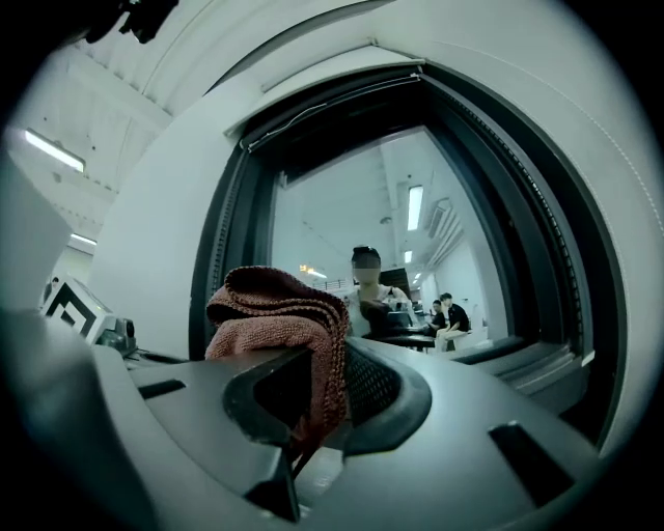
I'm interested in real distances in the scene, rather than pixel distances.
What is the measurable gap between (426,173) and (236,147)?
7.362 ft

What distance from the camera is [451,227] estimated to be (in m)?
2.653

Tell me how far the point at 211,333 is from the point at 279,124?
26.65 inches

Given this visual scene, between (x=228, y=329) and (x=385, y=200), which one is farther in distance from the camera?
(x=385, y=200)

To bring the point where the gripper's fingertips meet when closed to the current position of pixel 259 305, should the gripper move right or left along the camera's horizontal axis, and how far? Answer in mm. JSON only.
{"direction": "left", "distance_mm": 34}

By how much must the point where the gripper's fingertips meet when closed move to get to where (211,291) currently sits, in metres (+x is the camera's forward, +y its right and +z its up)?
(0.213, -0.281, -0.018)

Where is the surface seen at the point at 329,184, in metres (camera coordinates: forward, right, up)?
(2.037, -0.022, 1.092)

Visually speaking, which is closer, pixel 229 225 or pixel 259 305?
pixel 259 305

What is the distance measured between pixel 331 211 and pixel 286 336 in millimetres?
2668

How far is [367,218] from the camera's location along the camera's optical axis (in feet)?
9.001

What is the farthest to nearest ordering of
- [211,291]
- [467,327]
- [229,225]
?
1. [467,327]
2. [229,225]
3. [211,291]

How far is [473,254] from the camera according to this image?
0.472 metres

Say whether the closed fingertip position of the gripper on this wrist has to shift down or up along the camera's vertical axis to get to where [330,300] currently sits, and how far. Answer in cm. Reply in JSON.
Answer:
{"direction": "up", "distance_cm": 2.9}

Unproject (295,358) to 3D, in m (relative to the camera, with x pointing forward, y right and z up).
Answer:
(0.072, -0.018, -0.049)

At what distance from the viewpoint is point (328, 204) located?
7.961 feet

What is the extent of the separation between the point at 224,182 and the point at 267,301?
545 millimetres

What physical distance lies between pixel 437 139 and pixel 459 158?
134 millimetres

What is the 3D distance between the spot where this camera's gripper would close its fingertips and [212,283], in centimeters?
35.7

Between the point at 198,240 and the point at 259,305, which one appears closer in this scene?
the point at 259,305

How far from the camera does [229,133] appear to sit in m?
0.451

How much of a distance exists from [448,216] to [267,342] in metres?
3.352

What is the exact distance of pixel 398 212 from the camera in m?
2.534

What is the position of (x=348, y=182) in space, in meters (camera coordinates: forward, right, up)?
(1.992, 0.233, 1.103)

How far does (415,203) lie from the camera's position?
78.43 inches

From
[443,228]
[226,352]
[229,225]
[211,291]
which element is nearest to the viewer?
[226,352]

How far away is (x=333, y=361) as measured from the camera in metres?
0.092

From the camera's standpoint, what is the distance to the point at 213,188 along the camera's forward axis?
0.396m
